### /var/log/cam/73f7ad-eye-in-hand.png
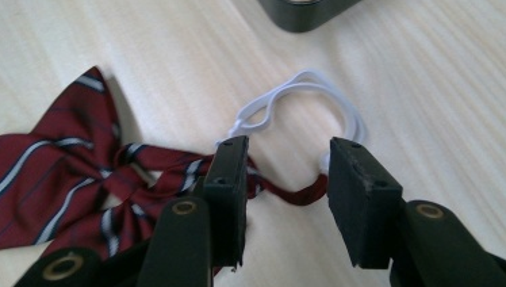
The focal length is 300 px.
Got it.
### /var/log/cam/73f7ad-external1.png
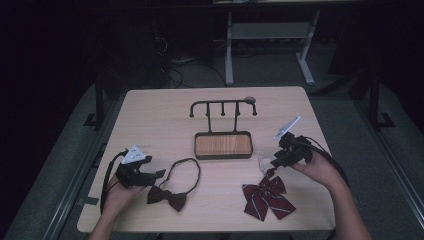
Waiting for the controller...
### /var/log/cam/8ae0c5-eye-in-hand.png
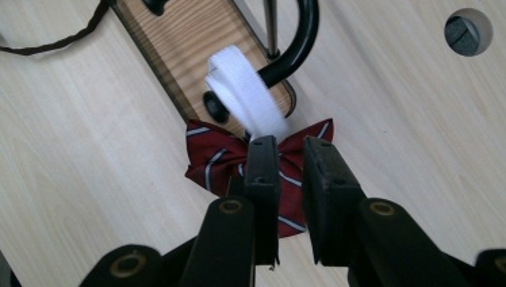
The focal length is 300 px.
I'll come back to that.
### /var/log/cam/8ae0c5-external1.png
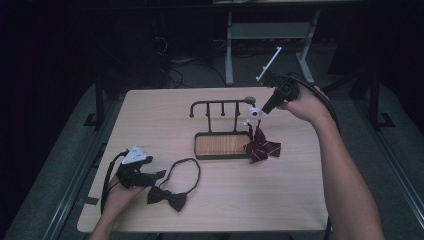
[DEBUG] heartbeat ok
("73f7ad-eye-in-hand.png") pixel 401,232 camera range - 7 cm
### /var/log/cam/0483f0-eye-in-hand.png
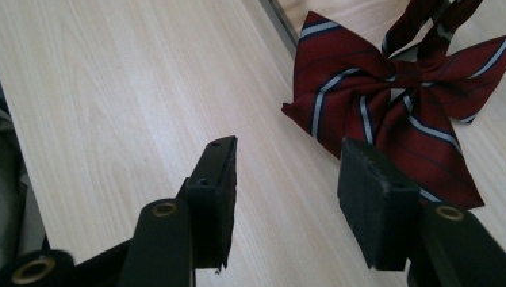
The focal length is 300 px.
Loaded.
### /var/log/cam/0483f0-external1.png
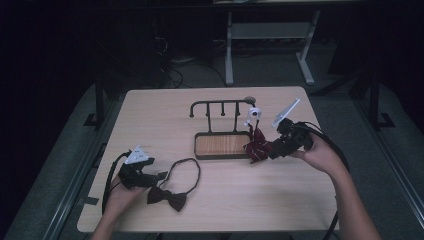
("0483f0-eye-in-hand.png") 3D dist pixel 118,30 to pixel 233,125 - 13 cm
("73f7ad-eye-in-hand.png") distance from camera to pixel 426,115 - 16 cm
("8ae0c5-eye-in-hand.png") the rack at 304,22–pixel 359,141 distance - 21 cm
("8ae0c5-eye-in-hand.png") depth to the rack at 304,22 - 11 cm
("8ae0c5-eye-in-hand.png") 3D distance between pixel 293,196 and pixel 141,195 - 15 cm
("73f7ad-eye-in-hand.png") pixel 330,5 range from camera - 14 cm
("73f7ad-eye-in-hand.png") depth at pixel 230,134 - 16 cm
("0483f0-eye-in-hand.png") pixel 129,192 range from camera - 23 cm
